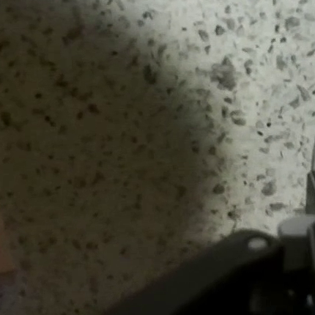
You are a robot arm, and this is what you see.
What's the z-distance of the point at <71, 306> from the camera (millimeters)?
Close to 245 millimeters.

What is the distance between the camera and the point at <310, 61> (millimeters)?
193 millimeters or so.

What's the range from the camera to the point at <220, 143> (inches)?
It's roughly 8.3 inches from the lens.

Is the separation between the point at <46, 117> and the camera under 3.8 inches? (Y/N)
N.

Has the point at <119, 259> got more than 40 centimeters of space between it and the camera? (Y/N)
N.

